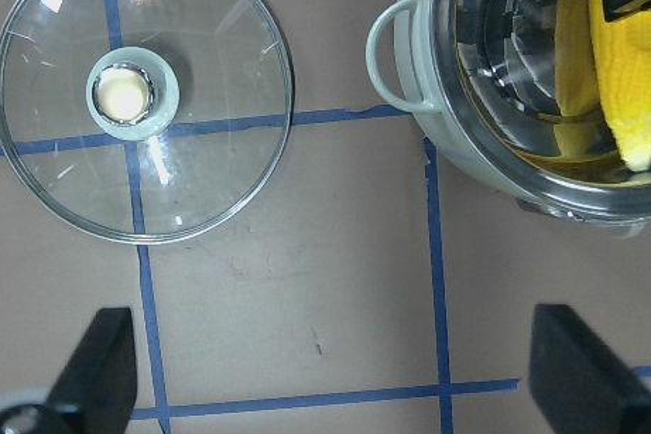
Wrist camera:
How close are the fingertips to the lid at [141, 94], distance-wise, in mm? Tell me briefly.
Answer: Straight-line range from the fingertips to the lid at [141, 94]: 328 millimeters.
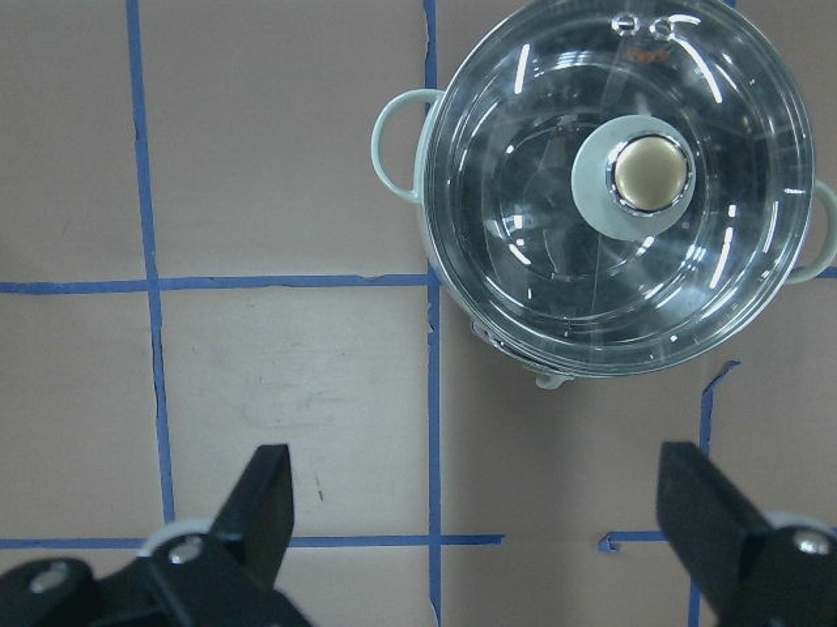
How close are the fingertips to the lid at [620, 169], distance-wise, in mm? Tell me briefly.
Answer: Straight-line range from the fingertips to the lid at [620, 169]: 212 millimeters.
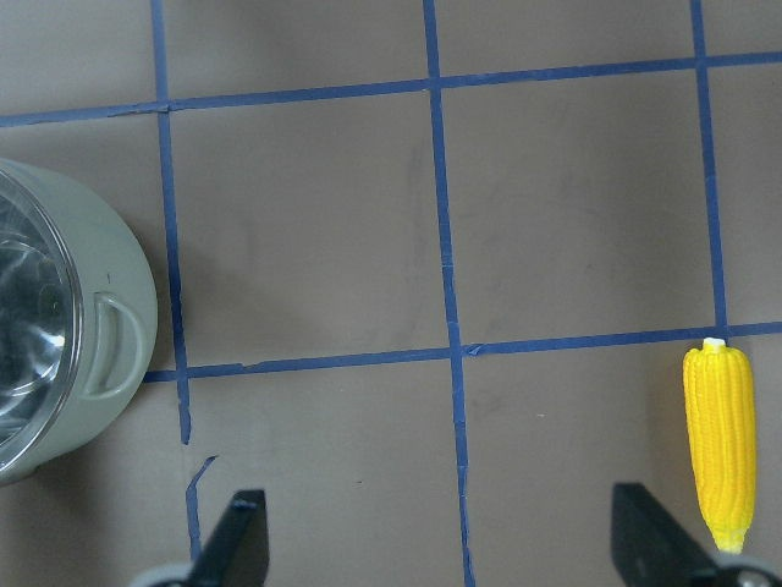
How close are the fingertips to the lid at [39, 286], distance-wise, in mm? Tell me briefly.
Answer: Straight-line range from the fingertips to the lid at [39, 286]: 412 millimeters.
